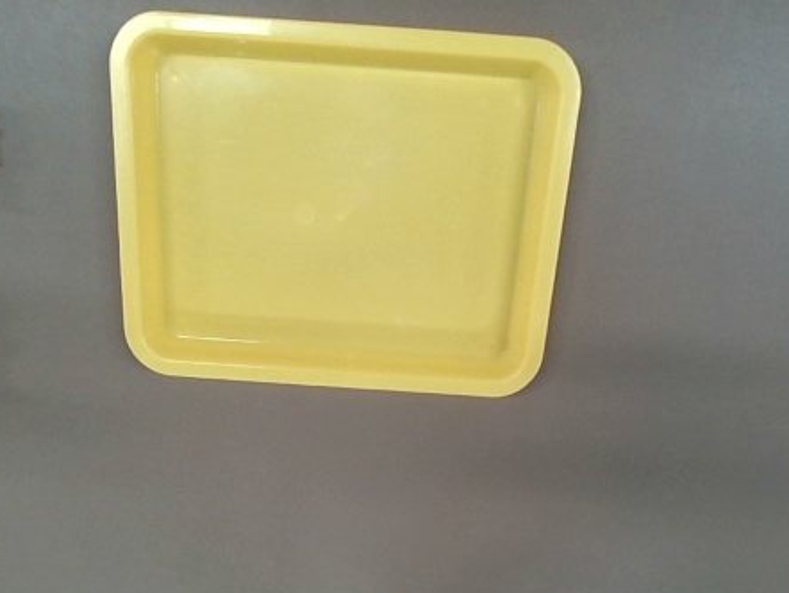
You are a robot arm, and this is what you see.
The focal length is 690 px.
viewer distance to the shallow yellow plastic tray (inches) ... 21
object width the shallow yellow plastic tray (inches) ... 13
